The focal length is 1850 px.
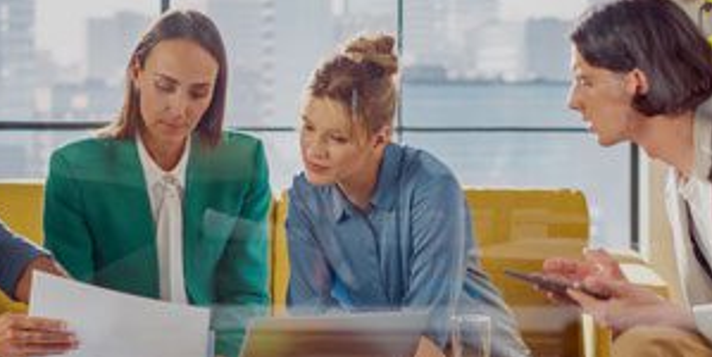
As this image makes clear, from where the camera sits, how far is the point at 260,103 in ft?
9.46

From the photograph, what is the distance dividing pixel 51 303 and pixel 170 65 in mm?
416

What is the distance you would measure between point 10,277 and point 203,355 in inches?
12.8

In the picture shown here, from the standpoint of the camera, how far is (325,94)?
2926mm

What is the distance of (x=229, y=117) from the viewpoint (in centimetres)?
289

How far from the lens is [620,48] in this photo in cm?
299

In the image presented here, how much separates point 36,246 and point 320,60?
0.53 m

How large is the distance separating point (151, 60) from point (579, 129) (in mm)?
691

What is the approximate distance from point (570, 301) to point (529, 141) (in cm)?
27

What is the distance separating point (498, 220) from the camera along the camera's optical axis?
2.96 m

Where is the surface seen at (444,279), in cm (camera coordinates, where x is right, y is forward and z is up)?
(14, 295, -16)

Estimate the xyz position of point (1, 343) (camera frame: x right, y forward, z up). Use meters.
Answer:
(-0.55, 2.85, -0.26)

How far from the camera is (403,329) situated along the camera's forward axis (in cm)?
294

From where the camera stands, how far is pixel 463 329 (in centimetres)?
294

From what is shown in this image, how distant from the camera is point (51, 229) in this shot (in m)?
2.89

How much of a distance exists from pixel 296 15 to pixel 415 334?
540 millimetres

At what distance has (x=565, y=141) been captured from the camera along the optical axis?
2952 millimetres

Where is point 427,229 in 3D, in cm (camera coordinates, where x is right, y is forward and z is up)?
(11, 296, -8)
